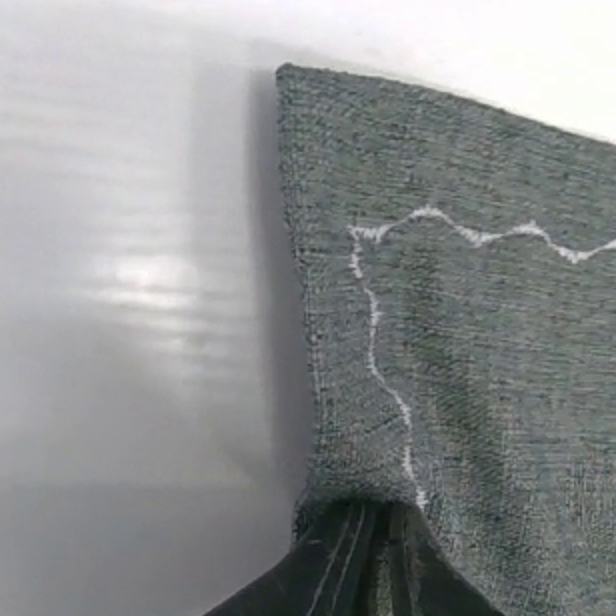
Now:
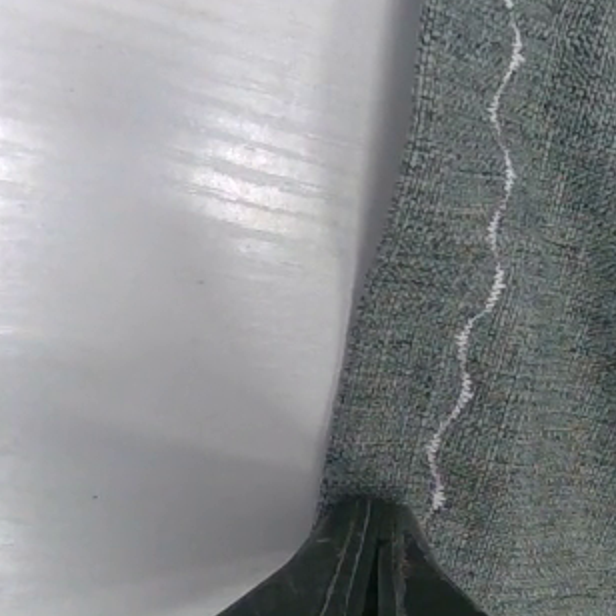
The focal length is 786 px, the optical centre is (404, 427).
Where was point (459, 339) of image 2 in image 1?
hidden
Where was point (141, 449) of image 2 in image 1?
out of view
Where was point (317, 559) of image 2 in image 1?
on the gripper
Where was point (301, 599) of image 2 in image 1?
on the gripper
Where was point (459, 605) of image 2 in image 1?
on the gripper
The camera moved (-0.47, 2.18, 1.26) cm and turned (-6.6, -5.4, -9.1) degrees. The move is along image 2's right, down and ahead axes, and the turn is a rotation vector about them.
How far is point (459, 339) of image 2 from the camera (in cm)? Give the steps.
Match in image 1: hidden, so can't triangulate
Estimated depth ~ 14.0 cm
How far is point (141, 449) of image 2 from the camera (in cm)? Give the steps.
Match in image 1: out of view, so can't triangulate
Estimated depth ~ 12.9 cm
